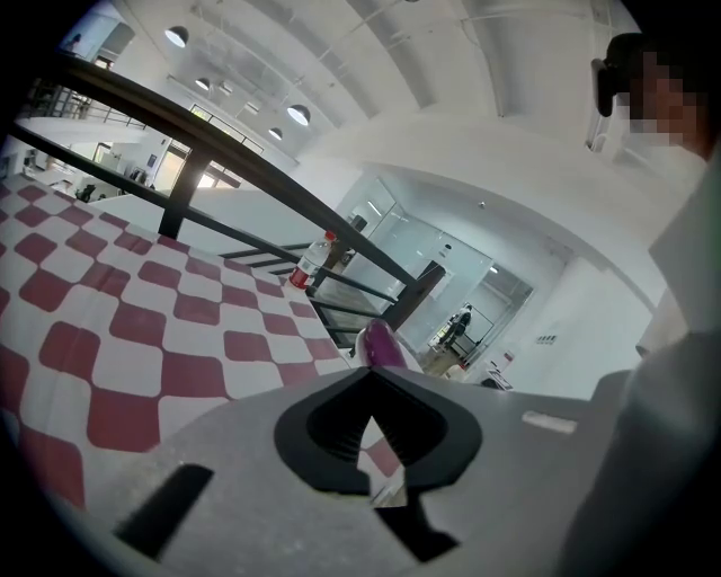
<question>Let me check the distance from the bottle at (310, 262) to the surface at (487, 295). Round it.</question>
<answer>19 ft</answer>
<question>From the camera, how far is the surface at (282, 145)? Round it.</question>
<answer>14 ft</answer>
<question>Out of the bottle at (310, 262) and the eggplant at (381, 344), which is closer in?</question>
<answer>the eggplant</answer>
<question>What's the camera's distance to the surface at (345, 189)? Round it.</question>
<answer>10 ft</answer>
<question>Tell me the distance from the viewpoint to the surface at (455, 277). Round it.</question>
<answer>11 ft</answer>
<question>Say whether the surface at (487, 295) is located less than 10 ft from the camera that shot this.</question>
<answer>no</answer>
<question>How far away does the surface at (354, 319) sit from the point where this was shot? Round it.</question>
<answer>10 ft</answer>
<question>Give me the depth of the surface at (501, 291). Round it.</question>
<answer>14 ft</answer>
